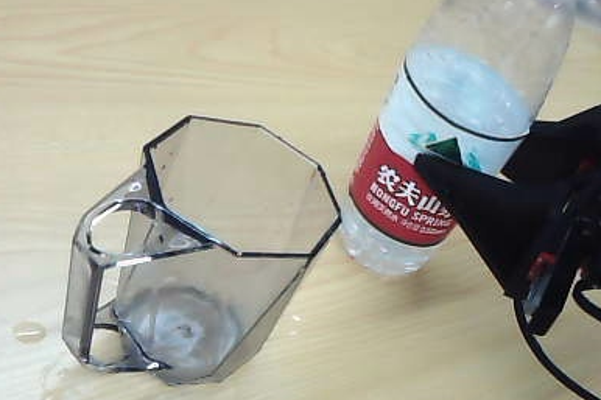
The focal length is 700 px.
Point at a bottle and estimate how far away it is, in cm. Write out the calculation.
Pixel: (456, 103)
Endpoints: (406, 53), (534, 117)
Size in pixels = √((534 - 406)² + (117 - 53)²) = 143 px
True size ≈ 7.3 cm
Depth = focal length · true size / size in pixels = 700 · 7.3 / 143 = 35.7 cm
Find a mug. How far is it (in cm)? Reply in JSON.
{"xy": [207, 251], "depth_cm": 25.5}
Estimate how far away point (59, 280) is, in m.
0.342
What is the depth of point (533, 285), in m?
0.357
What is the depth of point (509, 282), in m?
0.370
